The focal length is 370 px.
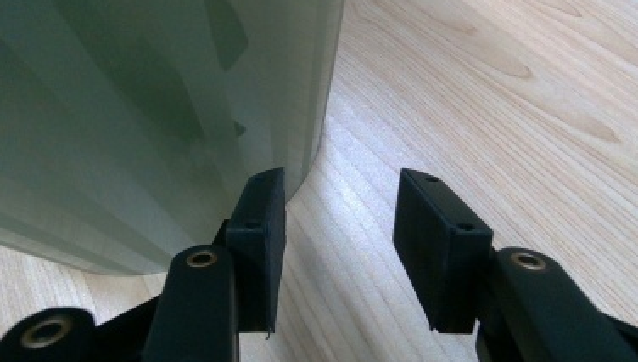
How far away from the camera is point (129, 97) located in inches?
3.06

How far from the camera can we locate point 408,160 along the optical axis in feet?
0.568

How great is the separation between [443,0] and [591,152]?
0.124 metres

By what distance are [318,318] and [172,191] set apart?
0.232ft

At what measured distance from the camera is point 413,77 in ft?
0.655

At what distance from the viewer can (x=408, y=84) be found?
0.197 meters

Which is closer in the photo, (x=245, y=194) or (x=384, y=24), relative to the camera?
(x=245, y=194)

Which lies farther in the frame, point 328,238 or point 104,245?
point 328,238

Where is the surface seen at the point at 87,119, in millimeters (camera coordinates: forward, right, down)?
(76, -49, -13)

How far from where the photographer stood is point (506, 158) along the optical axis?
0.174 meters

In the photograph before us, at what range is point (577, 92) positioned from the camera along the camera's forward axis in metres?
0.194

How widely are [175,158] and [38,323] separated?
5.6 cm

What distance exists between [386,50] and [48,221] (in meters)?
0.181

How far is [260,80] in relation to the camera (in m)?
0.099

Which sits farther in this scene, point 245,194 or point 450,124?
point 450,124

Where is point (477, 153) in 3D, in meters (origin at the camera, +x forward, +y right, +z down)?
(0.175, 0.074, -0.013)

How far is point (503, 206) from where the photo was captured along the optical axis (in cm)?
16.1

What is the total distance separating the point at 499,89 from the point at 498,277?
0.517ft

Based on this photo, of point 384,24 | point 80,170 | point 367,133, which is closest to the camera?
point 80,170

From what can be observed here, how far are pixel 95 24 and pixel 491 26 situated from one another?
220 millimetres

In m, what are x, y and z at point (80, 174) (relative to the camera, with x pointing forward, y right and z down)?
(0.086, -0.057, -0.002)

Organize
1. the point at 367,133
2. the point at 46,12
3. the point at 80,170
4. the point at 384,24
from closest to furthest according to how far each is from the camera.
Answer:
the point at 46,12 < the point at 80,170 < the point at 367,133 < the point at 384,24

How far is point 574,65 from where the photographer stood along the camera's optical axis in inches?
8.04
